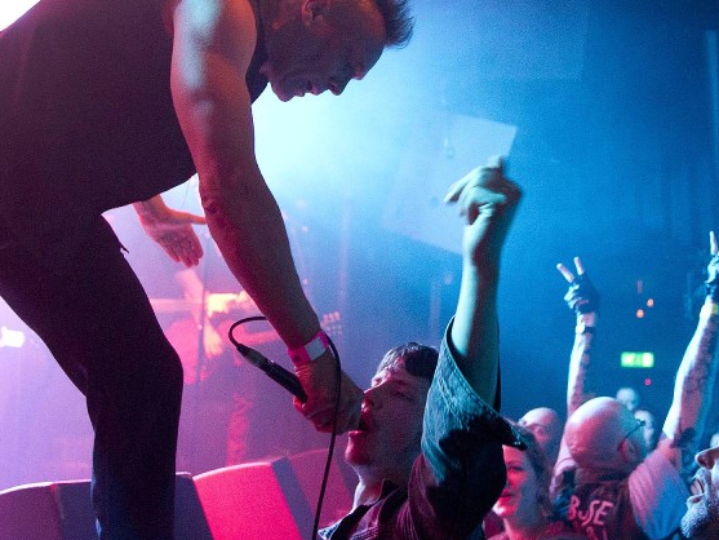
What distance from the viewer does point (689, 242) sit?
8868 mm

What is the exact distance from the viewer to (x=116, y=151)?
1.61 meters

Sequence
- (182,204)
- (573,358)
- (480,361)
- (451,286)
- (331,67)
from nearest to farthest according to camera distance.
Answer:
(480,361) → (331,67) → (573,358) → (182,204) → (451,286)

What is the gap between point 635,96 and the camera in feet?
29.1

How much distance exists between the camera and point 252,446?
7.48 meters

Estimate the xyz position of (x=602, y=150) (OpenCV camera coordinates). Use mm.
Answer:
(2874, -1415, 8922)

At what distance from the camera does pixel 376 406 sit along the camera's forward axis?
5.73ft

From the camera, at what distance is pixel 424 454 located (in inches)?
43.4

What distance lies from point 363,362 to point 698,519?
604cm

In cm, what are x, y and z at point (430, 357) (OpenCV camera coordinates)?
(17, 20, 182)

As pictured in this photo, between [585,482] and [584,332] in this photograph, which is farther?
[584,332]

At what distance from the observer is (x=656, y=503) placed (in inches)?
108

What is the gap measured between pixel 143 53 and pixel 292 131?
19.4 ft

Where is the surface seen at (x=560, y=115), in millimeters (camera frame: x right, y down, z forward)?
(2225, -1706, 8362)

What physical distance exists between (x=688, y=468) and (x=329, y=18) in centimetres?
242

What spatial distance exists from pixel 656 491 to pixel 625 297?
658 centimetres

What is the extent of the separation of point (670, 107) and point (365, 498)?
338 inches

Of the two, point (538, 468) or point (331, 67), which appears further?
point (538, 468)

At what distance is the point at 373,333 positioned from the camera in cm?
795

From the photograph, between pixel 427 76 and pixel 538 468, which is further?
pixel 427 76

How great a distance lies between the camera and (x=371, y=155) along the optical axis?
7.91 m

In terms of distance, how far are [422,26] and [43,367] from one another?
5.92 metres

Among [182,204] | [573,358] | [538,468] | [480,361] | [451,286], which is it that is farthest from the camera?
[451,286]
